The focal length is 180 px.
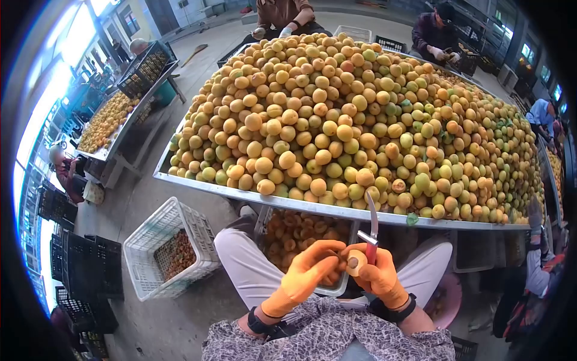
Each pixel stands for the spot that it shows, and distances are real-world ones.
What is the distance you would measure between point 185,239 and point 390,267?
998mm

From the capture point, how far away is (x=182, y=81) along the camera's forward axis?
157.3cm

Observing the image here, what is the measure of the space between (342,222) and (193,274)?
68.9 centimetres

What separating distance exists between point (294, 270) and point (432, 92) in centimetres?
69.2

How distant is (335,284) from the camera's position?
54.6cm

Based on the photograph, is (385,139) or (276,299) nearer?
(276,299)

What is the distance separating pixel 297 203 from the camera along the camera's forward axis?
470mm

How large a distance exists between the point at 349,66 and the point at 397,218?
476 millimetres

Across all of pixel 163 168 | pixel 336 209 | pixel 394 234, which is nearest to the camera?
pixel 336 209

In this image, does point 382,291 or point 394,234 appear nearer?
point 382,291

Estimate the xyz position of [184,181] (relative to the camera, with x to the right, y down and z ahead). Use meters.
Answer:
(-0.373, 0.004, 0.536)

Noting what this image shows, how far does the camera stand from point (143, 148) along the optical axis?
111.1 cm

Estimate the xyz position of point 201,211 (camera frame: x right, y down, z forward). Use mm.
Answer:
(-540, 178, 945)

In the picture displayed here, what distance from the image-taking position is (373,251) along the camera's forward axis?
0.255 metres

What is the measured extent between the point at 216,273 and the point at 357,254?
804mm

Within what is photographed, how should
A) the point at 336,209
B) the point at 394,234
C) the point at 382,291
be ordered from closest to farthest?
1. the point at 382,291
2. the point at 336,209
3. the point at 394,234

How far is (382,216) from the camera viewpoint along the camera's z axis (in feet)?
1.396

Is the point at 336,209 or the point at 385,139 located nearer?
the point at 336,209

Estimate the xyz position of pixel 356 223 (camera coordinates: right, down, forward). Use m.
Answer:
(0.212, 0.150, 0.605)

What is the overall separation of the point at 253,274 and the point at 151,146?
4.628 ft

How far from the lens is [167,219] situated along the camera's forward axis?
2.494 feet

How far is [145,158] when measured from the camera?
1095 mm

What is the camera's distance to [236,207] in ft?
2.945
